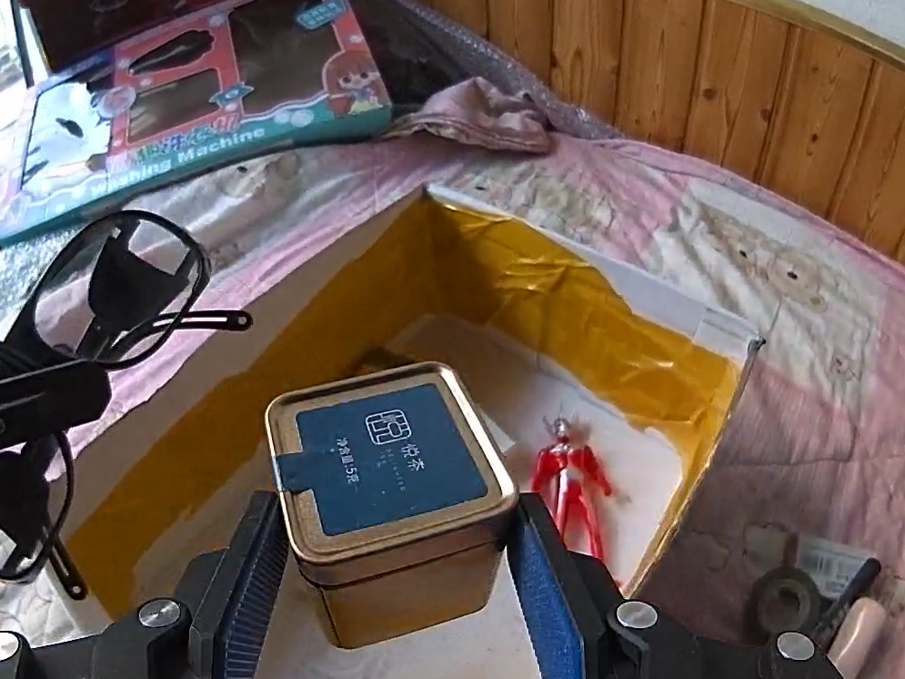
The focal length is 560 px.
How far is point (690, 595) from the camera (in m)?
0.27
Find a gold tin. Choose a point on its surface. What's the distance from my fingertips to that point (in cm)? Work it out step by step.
Where the fingertips would meet: pixel (395, 515), depth ≈ 12.9 cm
Gold tin: pixel (411, 572), depth ≈ 10.9 cm
Forward = object depth - fingertip depth = 10.9 - 12.9 = -2.0 cm
Right of the fingertips ≈ 0.3 cm
Down from the fingertips ≈ 0.7 cm
Total distance = √(forward² + right² + down²) = √((-2.0)² + 0.3² + 0.7²) = 2.1 cm
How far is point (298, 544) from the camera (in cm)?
10.2
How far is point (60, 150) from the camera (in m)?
0.57
